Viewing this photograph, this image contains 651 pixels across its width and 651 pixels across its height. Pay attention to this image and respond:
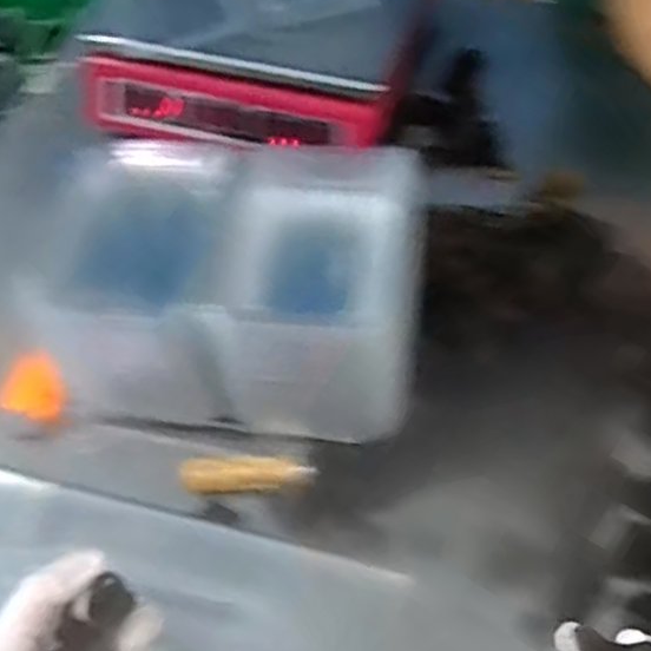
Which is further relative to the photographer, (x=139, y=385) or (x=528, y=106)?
(x=528, y=106)

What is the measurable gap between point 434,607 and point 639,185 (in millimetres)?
659

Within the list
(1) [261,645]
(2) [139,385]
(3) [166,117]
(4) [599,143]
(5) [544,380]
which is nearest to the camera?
(1) [261,645]

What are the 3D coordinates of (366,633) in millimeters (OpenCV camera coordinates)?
(24, 181, 501)

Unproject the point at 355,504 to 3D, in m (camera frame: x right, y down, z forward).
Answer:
(0.023, 0.137, 0.657)

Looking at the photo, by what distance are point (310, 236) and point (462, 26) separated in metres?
0.511

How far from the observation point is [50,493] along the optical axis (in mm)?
540

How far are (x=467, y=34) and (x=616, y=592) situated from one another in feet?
2.286

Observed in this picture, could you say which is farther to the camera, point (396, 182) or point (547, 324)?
point (547, 324)

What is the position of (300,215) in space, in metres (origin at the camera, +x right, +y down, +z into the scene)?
(-0.020, -0.084, 0.660)

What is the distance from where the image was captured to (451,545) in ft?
2.069

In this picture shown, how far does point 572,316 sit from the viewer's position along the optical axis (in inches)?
27.76

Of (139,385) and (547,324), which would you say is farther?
(547,324)

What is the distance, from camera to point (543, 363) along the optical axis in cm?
68.8

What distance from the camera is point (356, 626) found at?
1.642 feet

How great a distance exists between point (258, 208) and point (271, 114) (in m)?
0.205

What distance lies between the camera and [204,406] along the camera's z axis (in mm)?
639

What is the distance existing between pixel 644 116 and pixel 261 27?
1.624ft

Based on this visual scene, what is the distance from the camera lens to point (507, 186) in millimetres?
955

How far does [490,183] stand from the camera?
0.951 metres

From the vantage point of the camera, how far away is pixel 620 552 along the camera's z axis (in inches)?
24.00

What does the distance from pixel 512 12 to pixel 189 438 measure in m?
0.682

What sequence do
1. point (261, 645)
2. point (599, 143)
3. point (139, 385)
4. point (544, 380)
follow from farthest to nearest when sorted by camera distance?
point (599, 143) > point (544, 380) > point (139, 385) > point (261, 645)
